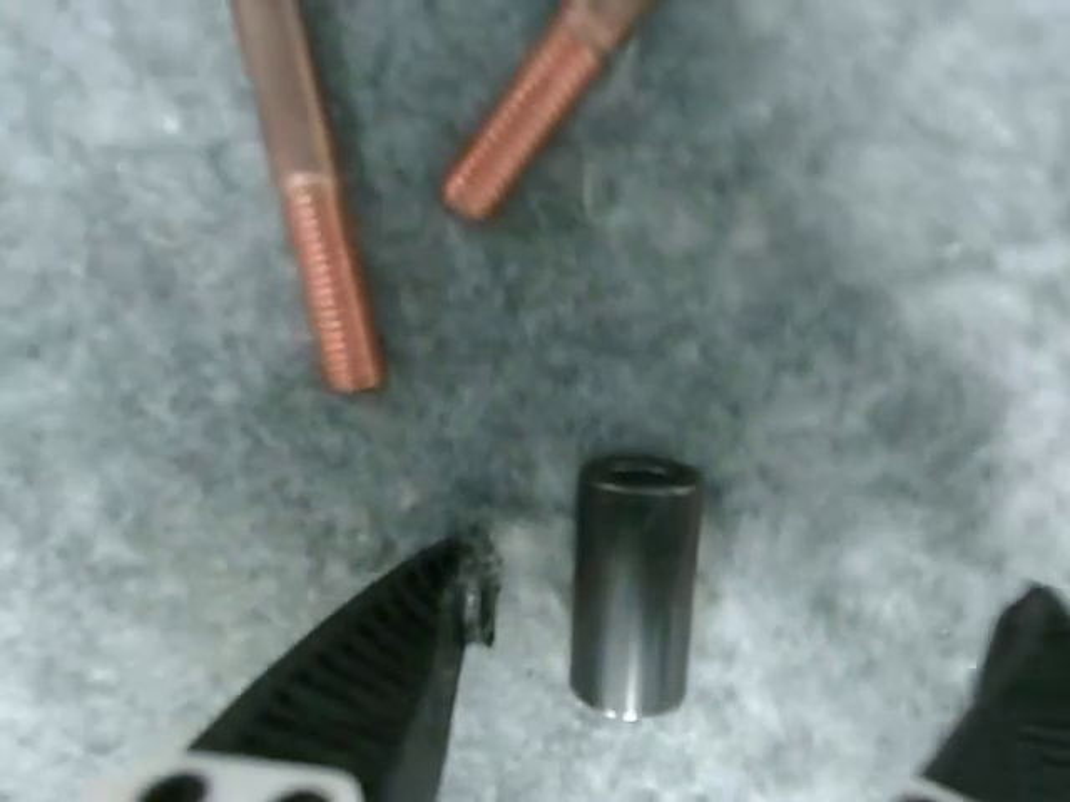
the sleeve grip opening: 18 millimetres
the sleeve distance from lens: 107 millimetres
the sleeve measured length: 40 millimetres
